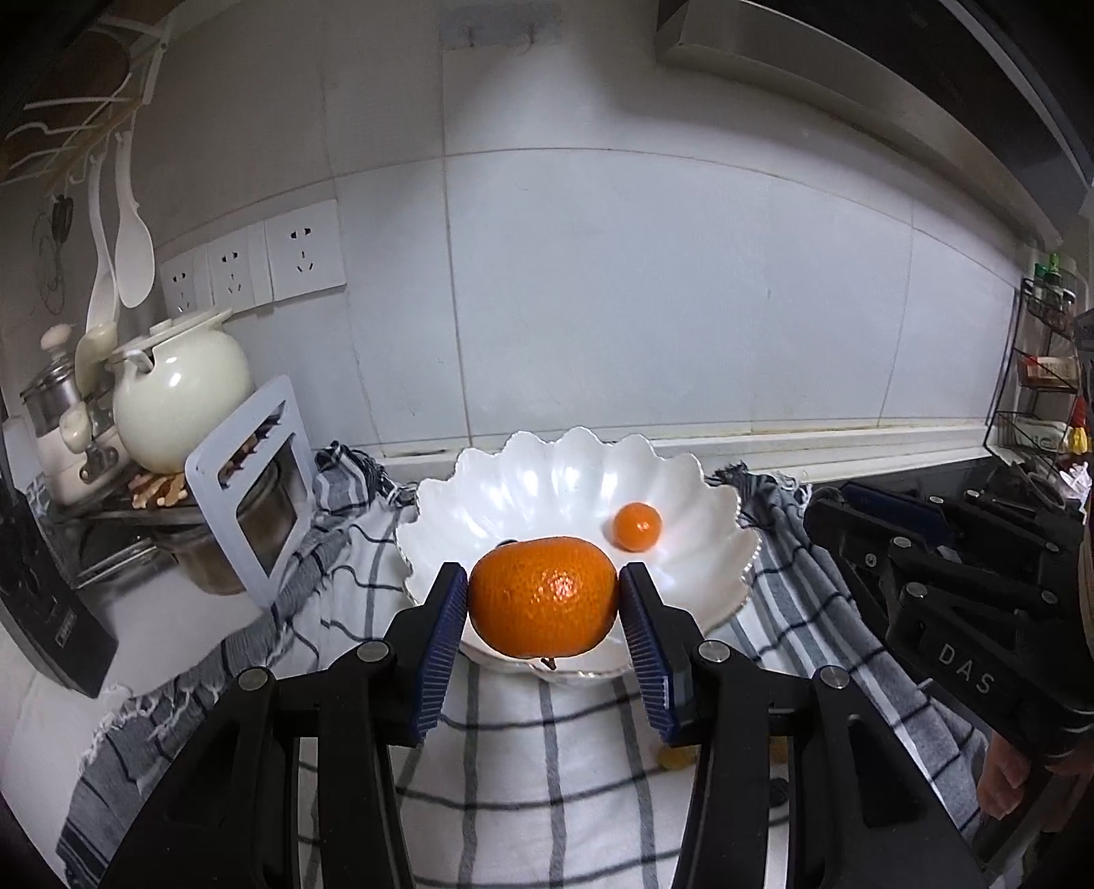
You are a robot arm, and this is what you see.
Operator: I'm wondering whether the small orange fruit is less wide than 20 mm.
(A) No
(B) Yes
Robot: A
Operator: Which of these two is further from the camera: the white scalloped bowl, the checked cloth?
(A) the checked cloth
(B) the white scalloped bowl
Robot: B
Operator: For the large orange mandarin and the small orange fruit, which is farther from the camera?
(A) the large orange mandarin
(B) the small orange fruit
Robot: B
